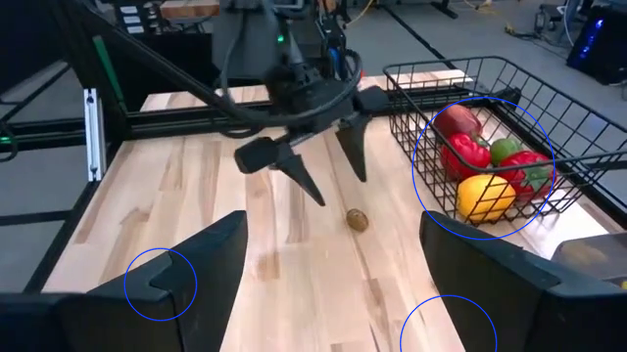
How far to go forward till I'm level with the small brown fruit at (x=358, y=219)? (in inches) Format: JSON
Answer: {"value_in": 10.8}
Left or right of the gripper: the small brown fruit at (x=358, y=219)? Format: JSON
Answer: {"value": "right"}
